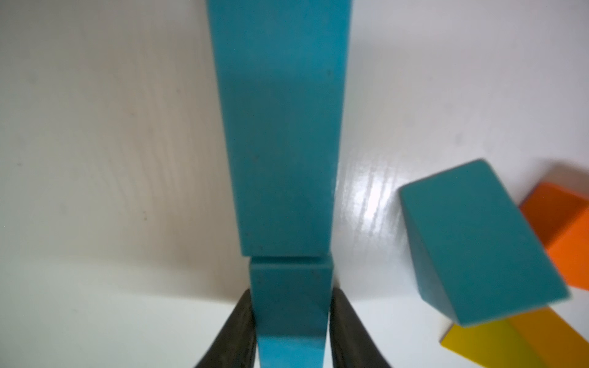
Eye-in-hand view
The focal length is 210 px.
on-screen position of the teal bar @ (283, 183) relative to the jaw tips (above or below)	above
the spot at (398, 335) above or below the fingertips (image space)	below
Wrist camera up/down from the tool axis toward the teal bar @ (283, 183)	up
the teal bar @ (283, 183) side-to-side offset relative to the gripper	left: 0.3 centimetres
